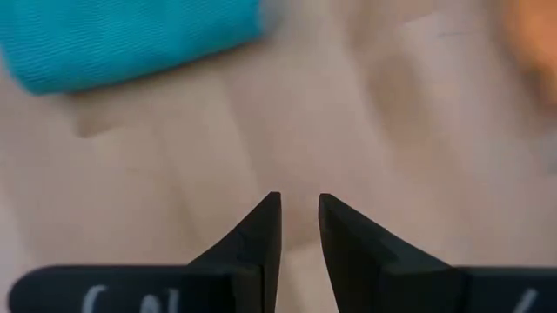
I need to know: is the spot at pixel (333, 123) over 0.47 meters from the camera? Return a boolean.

false

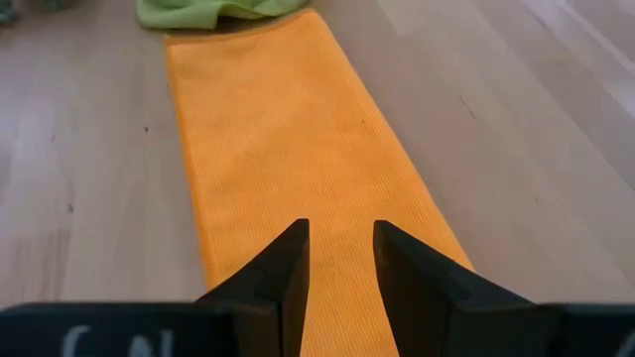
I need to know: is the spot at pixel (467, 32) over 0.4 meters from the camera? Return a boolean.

false

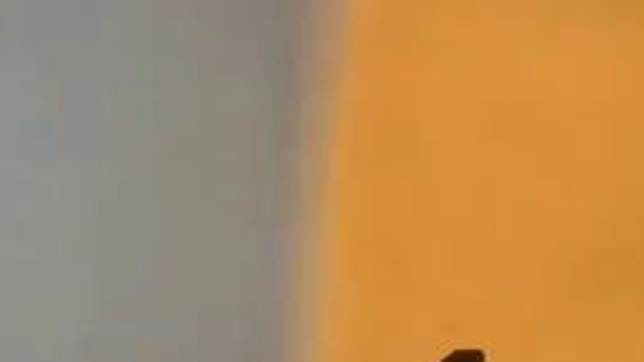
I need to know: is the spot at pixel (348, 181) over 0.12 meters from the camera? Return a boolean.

true

